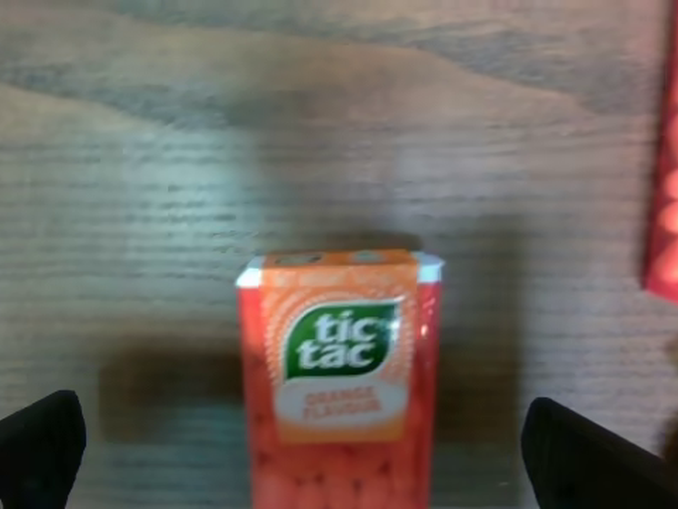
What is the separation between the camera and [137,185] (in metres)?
0.095

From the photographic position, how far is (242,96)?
9.4 cm

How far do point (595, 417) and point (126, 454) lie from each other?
0.359ft

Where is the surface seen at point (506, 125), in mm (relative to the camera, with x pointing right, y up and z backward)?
(34, 27, -98)

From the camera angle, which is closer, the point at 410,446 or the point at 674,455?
the point at 410,446

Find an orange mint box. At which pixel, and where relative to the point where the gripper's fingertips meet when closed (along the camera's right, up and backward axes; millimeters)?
[339, 369], offset (9, 14, 8)

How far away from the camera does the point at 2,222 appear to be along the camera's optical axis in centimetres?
9.3

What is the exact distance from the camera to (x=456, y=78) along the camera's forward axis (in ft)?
0.316

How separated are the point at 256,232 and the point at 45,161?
48mm

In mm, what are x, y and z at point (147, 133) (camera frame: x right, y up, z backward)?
(-41, 26, -93)

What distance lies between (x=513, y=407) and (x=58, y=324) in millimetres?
106

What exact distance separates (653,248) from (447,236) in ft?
0.142

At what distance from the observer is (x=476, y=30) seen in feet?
0.312

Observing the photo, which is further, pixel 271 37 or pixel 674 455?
pixel 674 455

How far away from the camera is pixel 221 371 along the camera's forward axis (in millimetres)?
103

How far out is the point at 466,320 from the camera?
0.343 ft

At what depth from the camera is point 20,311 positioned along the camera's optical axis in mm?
97
